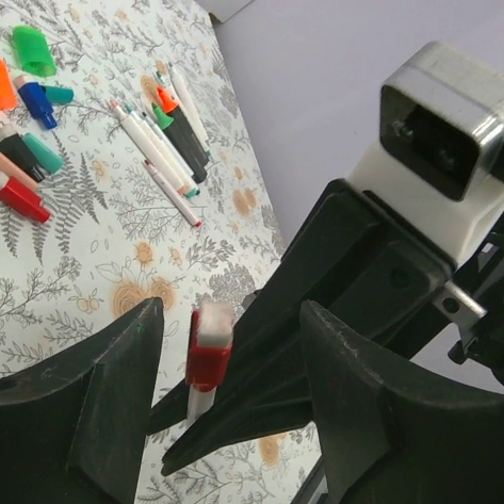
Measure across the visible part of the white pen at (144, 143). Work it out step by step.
Physical size ≈ 11.1 cm
Edge pixels: (111, 100), (183, 193)
Apparent size = √((183 - 111)² + (193 - 100)²) = 118 px
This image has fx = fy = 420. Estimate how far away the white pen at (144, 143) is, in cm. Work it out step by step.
Depth = focal length × physical size / apparent size = 420 × 11.1 / 118 = 39.5 cm
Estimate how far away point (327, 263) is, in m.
0.163
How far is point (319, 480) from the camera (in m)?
0.500
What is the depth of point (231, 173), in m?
0.577
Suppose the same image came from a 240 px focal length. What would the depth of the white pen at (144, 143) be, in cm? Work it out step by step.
Depth = focal length × physical size / apparent size = 240 × 11.1 / 118 = 22.6 cm
